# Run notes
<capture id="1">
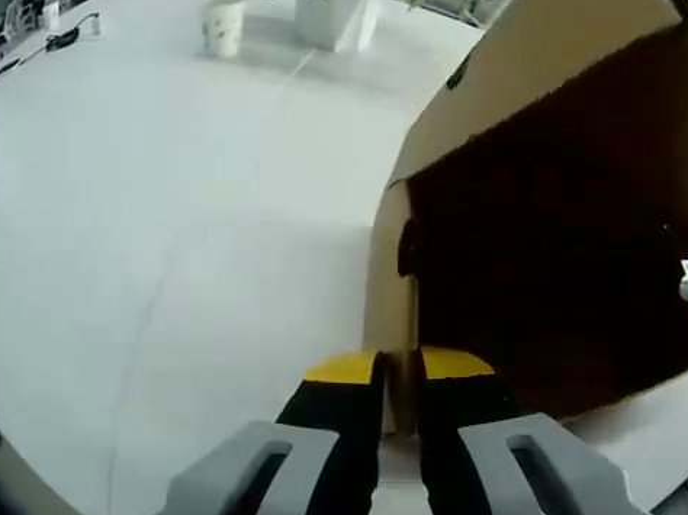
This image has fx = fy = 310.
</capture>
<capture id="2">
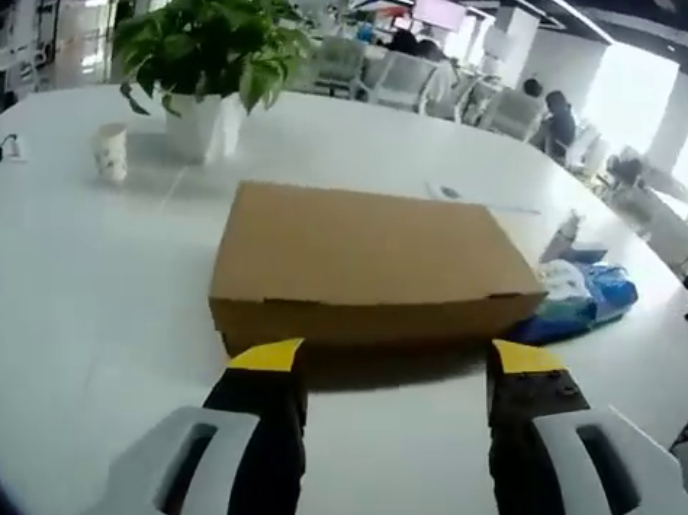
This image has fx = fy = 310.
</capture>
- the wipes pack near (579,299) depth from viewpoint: 11.4 inches
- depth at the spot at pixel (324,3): 185.3 inches
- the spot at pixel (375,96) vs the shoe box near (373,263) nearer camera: the shoe box near (373,263)
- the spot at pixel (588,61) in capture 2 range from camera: 130.0 inches
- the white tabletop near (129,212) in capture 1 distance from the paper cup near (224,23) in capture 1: 11.1 inches
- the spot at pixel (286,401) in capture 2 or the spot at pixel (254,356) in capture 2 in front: the spot at pixel (286,401) in capture 2
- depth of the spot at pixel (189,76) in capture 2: 13.8 inches
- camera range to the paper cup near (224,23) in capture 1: 11.8 inches
